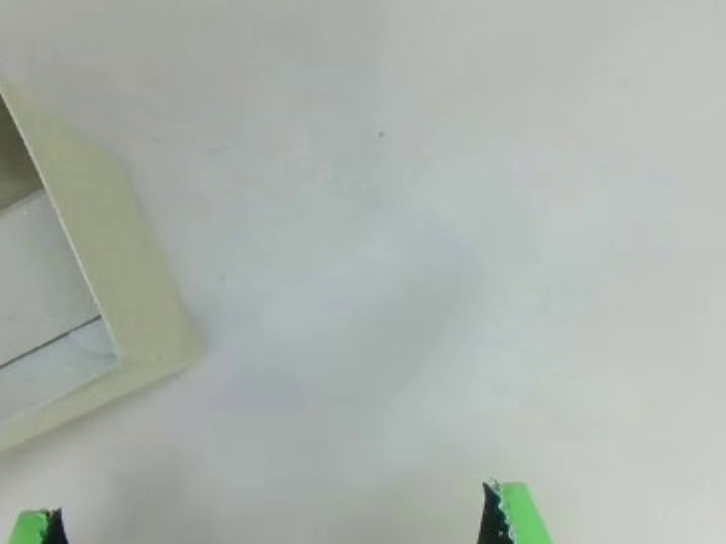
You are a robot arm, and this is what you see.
Farther one, the brown cardboard carrier at pixel x=2, y=268 or pixel x=72, y=224?
Answer: The brown cardboard carrier at pixel x=2, y=268
Along the viewing direction, how far away is pixel x=152, y=0? Measure in centimeters.
Answer: 26.1 centimetres
Between the brown cardboard carrier at pixel x=2, y=268 and pixel x=308, y=188, how far is it? Measure in centimeters.
Answer: 11.7 centimetres
Distance from pixel x=577, y=495 to pixel x=18, y=26? Measure in centimeters.
Answer: 27.8 centimetres
How far is pixel x=18, y=26 from where the picture was taken? Measure in centimeters.
Answer: 26.0 centimetres
Tell me how far into the scene pixel x=66, y=110 sits, measured from the camera. Measure in centimeters.
Answer: 25.4 centimetres
